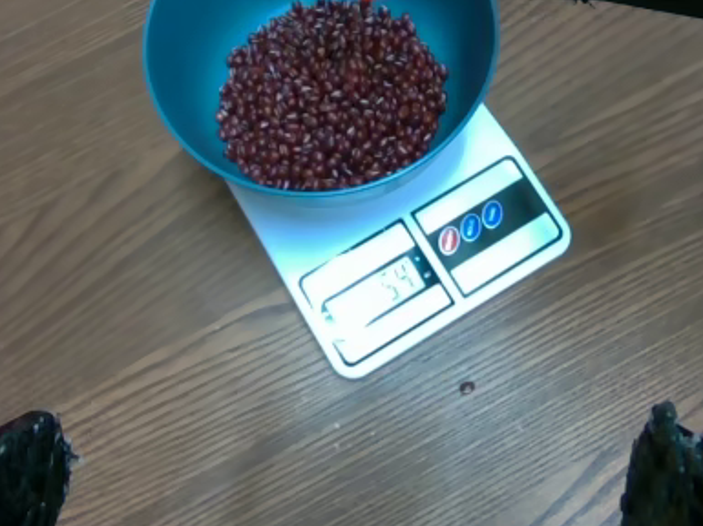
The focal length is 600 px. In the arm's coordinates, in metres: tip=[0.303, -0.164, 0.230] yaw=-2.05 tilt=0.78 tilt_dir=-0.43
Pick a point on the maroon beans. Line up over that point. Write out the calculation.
Maroon beans: at (327, 90)
Where the gripper would land: (375, 438)
Offset right in the picture ≈ -0.023 m
Offset up in the picture ≈ 0.175 m
Picture right, in the arm's axes = (cos(yaw), sin(yaw)) = (cos(-2.05), sin(-2.05)) = (-0.461, -0.887)
Picture up, in the arm's axes = (-sin(yaw), cos(yaw)) = (0.887, -0.461)
Move = offset right × picture right + offset up × picture up = -0.023 × (-0.461, -0.887) + 0.175 × (0.887, -0.461) = (0.166, -0.060) m
Target = tip + move = (0.303, -0.164) + (0.166, -0.060) = (0.469, -0.224) m
Distance to move = √(0.166² + (-0.060)²) = 0.177 m
Lined up before the move (within 0.02 m)? 0.177 ≥ 0.02, so no
